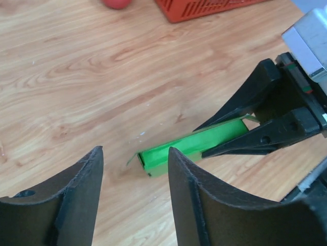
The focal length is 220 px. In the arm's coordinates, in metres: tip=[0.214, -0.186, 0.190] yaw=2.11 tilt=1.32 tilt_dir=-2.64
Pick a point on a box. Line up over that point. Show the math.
Box: pixel (192, 146)
Going straight down, the gripper lands at: (113, 190)
Offset right in the picture: about 0.079 m
Offset up in the picture: about 0.037 m
Picture right, in the arm's axes = (cos(yaw), sin(yaw)) = (cos(2.11), sin(2.11)) = (-0.513, 0.858)
Picture up, in the arm's axes = (-sin(yaw), cos(yaw)) = (-0.858, -0.513)
Move = offset right * picture right + offset up * picture up = 0.079 * (-0.513, 0.858) + 0.037 * (-0.858, -0.513) = (-0.072, 0.049) m
Goal = tip + move = (0.214, -0.186) + (-0.072, 0.049) = (0.142, -0.137) m
Distance to move = sqrt((-0.072)^2 + 0.049^2) = 0.087 m
Lined up to begin with (within 0.02 m)? 0.087 >= 0.02, so no
